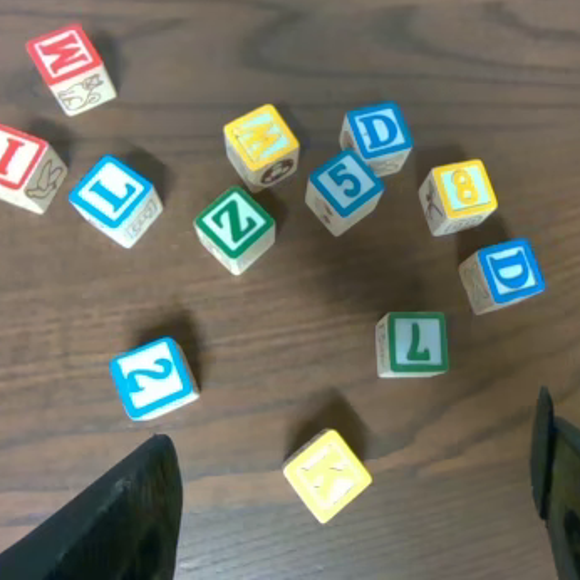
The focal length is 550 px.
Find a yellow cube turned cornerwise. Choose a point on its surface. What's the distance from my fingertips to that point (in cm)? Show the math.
Where the fingertips would meet: at (344, 475), depth ≈ 9.5 cm
Yellow cube turned cornerwise: at (324, 476), depth ≈ 24.8 cm
Ahead = object depth − fingertip depth = 24.8 − 9.5 = 15.3 cm
Right of the fingertips ≈ -0.9 cm
Down from the fingertips ≈ 5.7 cm
Total distance = √(ahead² + right² + down²) = √(15.3² + (-0.9)² + 5.7²) = 16.4 cm
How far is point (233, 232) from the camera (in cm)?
27.2
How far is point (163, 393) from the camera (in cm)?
24.7
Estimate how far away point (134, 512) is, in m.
0.076
